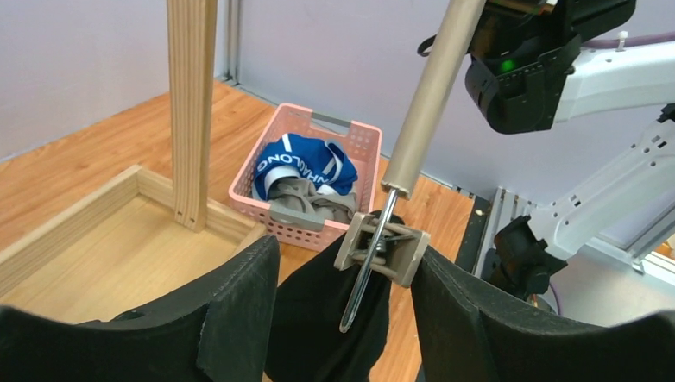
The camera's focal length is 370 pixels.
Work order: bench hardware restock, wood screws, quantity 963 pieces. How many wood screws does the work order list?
963 pieces
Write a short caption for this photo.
A robot workspace with a wooden frame and a laundry basket.
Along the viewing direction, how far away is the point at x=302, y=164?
631 mm.
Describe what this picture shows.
Black gripper fingers reach toward a wooden surface where a pale wooden frame with an upright post and a basket of cloth sit, with a white and black robot arm on the right.
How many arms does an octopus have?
An octopus has eight arms.
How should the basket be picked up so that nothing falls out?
By both handles, keeping it level.
